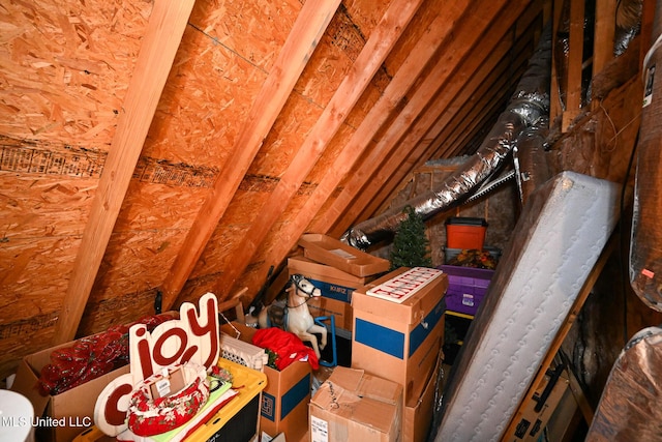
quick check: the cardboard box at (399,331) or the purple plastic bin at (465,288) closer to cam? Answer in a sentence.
Of the cardboard box at (399,331) and the purple plastic bin at (465,288), the camera is closer to the cardboard box.
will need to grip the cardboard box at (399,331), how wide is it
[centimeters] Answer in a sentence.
The breadth of the cardboard box at (399,331) is about 47.9 cm.
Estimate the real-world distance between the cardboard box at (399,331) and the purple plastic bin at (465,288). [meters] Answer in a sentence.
Going straight from the cardboard box at (399,331) to the purple plastic bin at (465,288) covers 1.092 m.
